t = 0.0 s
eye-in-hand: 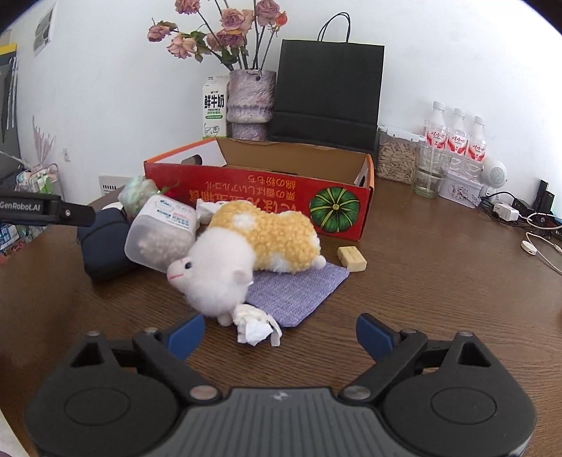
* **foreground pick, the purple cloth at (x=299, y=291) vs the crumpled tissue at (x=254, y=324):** The crumpled tissue
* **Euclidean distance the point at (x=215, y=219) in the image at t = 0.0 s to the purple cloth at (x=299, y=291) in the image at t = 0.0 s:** 0.10 m
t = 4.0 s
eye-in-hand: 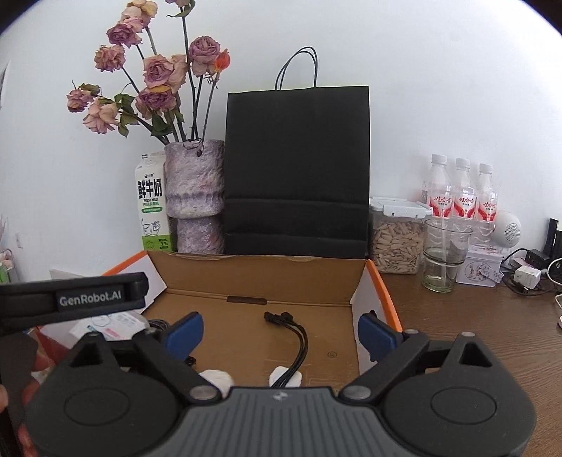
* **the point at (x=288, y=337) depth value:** 0.29 m
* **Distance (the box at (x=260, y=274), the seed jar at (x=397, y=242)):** 0.24 m
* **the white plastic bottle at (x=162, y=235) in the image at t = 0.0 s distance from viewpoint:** 0.21 m
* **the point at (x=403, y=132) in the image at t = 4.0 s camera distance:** 0.45 m
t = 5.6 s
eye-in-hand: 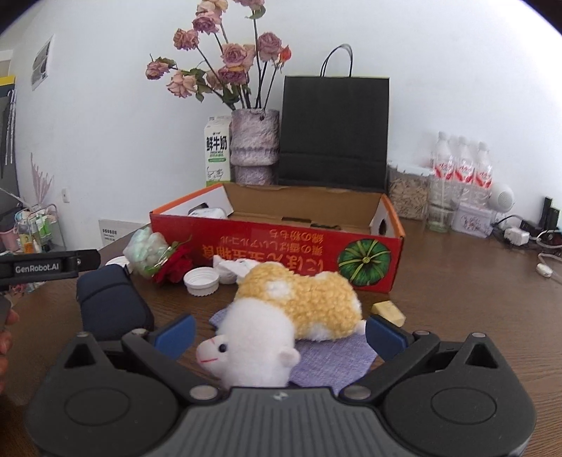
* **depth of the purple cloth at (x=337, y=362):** 0.19 m
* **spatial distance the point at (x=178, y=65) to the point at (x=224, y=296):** 0.83 m
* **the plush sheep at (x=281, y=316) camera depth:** 0.18 m
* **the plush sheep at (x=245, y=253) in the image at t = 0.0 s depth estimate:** 0.20 m
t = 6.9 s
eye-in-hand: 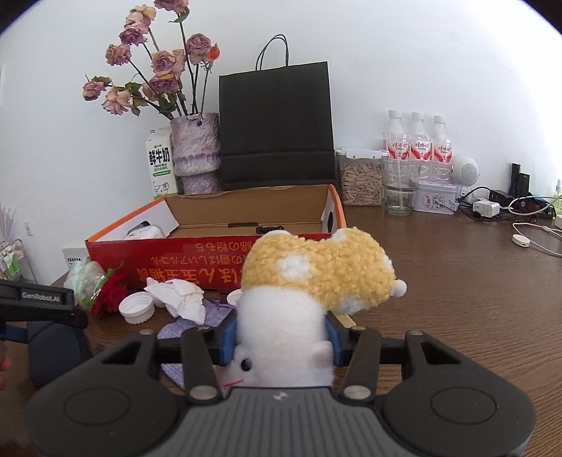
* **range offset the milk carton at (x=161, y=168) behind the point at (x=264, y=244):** 0.48 m
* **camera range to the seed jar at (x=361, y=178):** 0.53 m
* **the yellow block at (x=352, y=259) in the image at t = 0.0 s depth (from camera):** 0.26 m
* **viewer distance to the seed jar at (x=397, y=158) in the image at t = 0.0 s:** 0.54 m
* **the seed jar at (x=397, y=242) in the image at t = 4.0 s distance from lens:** 0.42 m
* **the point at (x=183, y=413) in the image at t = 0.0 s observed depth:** 0.05 m
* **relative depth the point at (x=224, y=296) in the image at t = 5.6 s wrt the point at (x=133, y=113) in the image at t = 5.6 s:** -0.51 m
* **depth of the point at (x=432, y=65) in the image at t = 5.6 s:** 0.46 m
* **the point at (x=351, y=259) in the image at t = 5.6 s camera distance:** 0.28 m
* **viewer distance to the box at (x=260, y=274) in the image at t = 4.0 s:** 0.35 m
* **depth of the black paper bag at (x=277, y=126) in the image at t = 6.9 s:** 0.51 m
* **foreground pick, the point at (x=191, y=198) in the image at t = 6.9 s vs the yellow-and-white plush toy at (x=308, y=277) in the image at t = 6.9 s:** The yellow-and-white plush toy at (x=308, y=277) in the image at t = 6.9 s
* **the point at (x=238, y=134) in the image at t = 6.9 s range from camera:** 0.53 m
